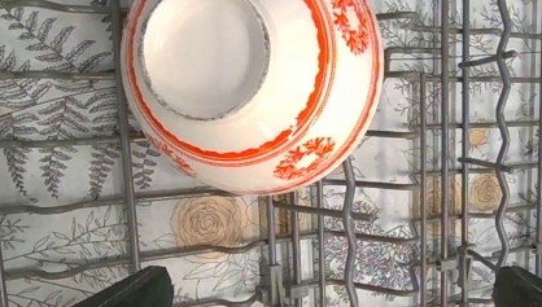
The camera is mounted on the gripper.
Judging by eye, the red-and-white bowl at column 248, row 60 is 7.7 inches from the camera.
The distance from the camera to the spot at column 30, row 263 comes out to 10.4 inches.
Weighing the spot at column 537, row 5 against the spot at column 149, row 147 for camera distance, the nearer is the spot at column 149, row 147.
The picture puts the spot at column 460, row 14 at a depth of 13.5 inches.
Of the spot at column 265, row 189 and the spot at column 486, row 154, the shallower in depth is the spot at column 265, row 189.
